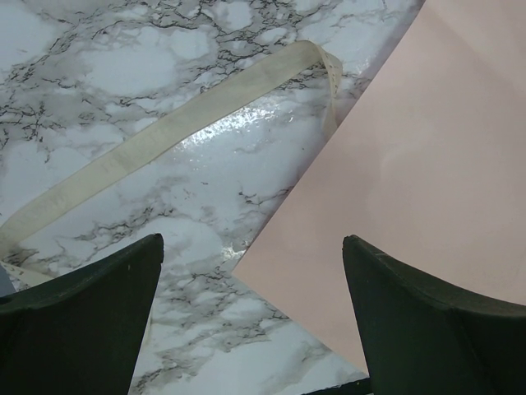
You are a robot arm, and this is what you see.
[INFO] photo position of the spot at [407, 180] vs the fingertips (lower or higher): higher
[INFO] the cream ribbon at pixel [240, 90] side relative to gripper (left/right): left
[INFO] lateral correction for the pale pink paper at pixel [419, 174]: right
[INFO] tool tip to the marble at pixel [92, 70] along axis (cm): 17.6
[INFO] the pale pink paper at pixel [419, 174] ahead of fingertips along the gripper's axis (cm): 11.4
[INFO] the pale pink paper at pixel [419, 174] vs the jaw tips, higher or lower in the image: higher
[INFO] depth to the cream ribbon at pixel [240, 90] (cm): 26.7
